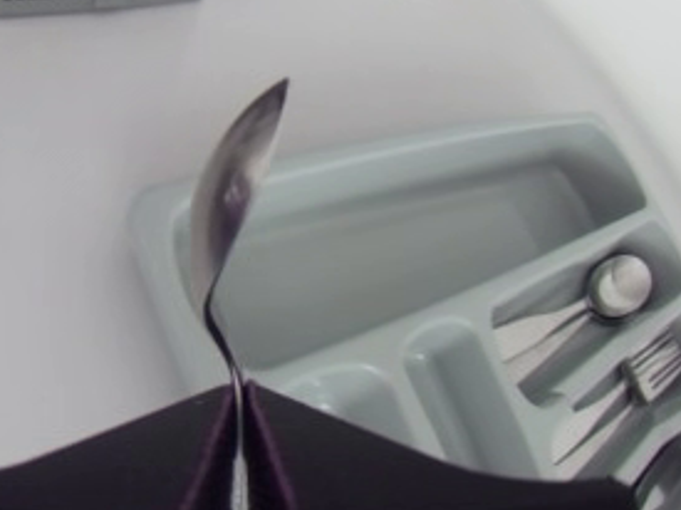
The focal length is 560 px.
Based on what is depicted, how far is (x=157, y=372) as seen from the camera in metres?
0.21

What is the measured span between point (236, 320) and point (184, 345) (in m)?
0.05

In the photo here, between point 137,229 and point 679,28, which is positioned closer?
point 137,229

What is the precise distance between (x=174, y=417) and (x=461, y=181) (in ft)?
0.96

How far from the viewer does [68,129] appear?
0.791 feet

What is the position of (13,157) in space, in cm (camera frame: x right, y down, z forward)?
(-14.6, -4.5, 22.1)

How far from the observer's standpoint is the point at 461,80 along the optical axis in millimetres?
433

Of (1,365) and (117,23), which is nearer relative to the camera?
(1,365)

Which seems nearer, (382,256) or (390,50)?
(382,256)

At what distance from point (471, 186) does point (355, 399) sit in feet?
0.62

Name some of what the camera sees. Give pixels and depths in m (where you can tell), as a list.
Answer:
- spoon [226, 231]
- organizer [444, 241]: 0.323 m

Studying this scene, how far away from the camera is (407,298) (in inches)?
11.34

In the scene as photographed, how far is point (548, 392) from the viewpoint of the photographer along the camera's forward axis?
0.27 m

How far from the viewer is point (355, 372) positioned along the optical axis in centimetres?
21.0

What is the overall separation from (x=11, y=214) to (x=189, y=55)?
0.480 ft

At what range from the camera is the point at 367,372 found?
0.21 metres

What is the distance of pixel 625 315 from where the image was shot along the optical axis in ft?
1.20

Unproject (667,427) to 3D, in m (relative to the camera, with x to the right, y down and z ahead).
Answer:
(0.215, 0.109, 0.309)
